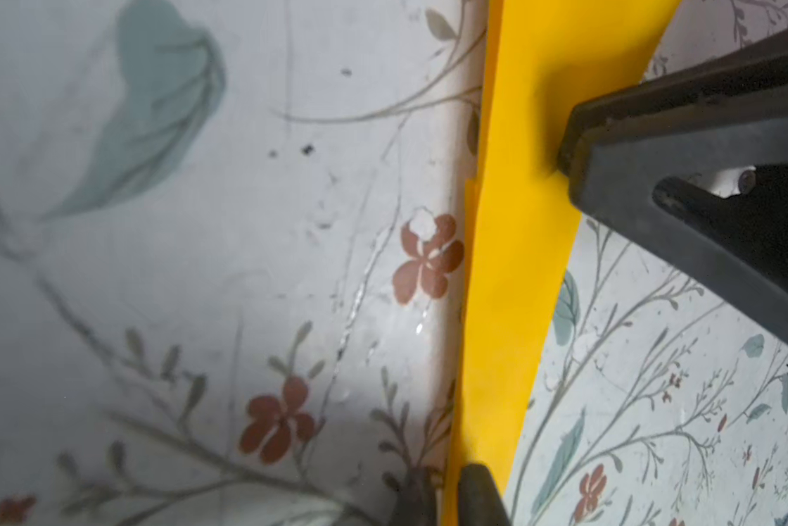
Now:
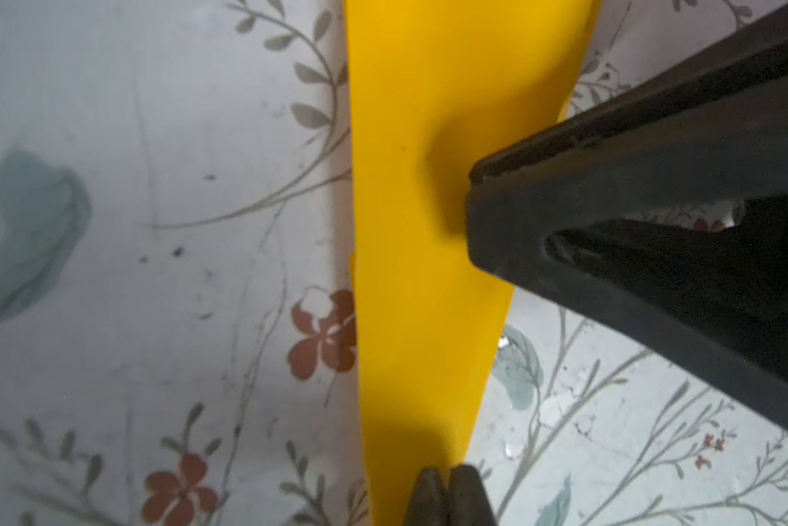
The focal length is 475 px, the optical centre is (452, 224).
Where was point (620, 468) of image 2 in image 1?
[618, 401]
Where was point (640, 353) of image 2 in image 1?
[646, 299]
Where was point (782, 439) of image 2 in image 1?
[713, 380]
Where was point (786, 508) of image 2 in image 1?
[707, 436]
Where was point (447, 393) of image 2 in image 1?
[519, 323]
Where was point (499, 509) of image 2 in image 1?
[534, 439]
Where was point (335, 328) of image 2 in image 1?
[435, 252]
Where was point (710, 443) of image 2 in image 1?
[673, 381]
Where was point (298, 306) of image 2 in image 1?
[407, 226]
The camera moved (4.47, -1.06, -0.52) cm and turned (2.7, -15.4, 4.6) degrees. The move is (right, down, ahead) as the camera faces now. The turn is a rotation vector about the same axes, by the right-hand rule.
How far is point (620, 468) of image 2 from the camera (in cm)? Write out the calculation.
Match in image 1: (618, 401)
Lens distortion: small, but non-square pixels can throw off triangulation
Estimated depth ~ 12.6 cm
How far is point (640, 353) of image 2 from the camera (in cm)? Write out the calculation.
Match in image 1: (646, 299)
Lens distortion: small
With the camera's turn undone = (646, 299) rotated by (-2.7, 15.4, -4.6) degrees = (829, 313)
Shift in x = 829 - 640 = 189 px
Pixels from centre = 829 - 452 = 377 px
Depth = (focal length * move right - pixels from centre * move ahead) / shift = (475 * 4.47 - 377 * (-0.52)) / 189 = (2123.25 - (-196.04)) / 189 = 2319.29 / 189 = 12.3 cm
